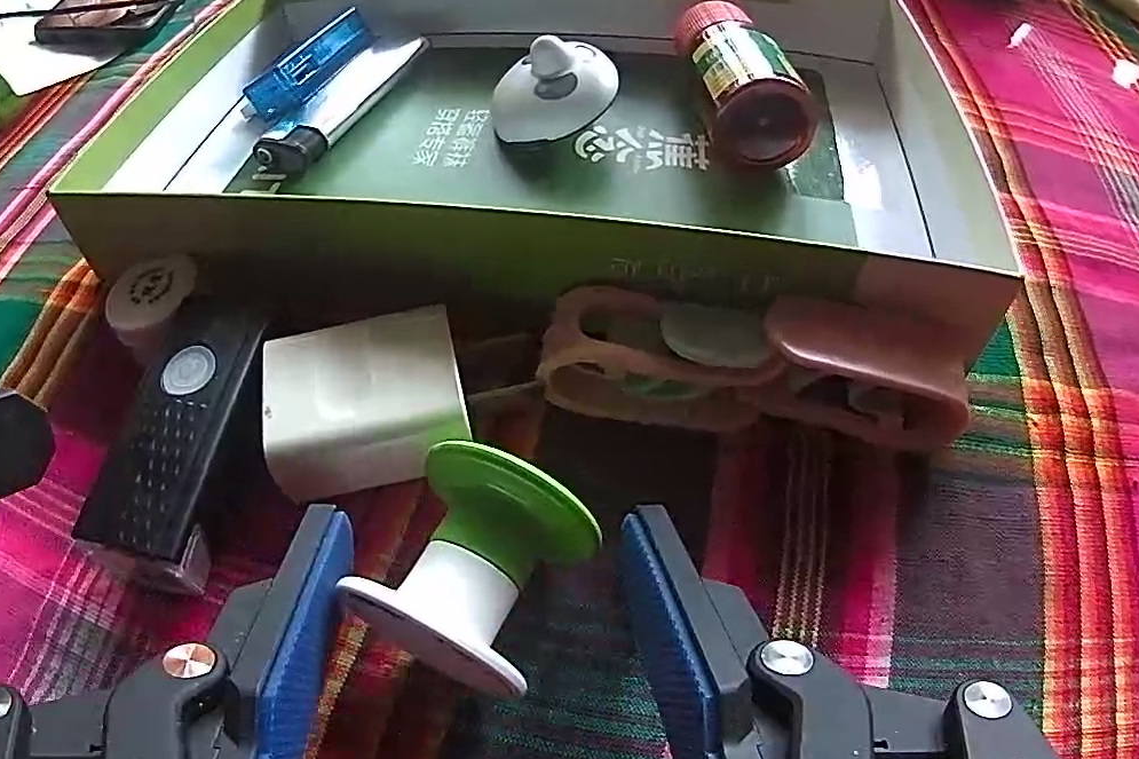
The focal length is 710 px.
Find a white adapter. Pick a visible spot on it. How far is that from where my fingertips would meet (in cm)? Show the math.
Where the fingertips would meet: at (484, 541), depth ≈ 12.9 cm
White adapter: at (362, 398), depth ≈ 13.2 cm
Ahead = object depth − fingertip depth = 13.2 − 12.9 = 0.3 cm
Right of the fingertips ≈ -2.3 cm
Down from the fingertips ≈ -2.7 cm
Total distance = √(ahead² + right² + down²) = √(0.3² + (-2.3)² + (-2.7)²) = 3.6 cm
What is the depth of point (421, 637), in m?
0.096
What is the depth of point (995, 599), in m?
0.105
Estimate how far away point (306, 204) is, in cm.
14.7
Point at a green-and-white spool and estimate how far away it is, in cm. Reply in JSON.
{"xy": [483, 562], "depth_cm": 10.6}
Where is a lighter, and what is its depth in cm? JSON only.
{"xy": [346, 101], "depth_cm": 22.0}
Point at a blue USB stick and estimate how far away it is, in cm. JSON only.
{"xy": [306, 61], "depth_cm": 22.5}
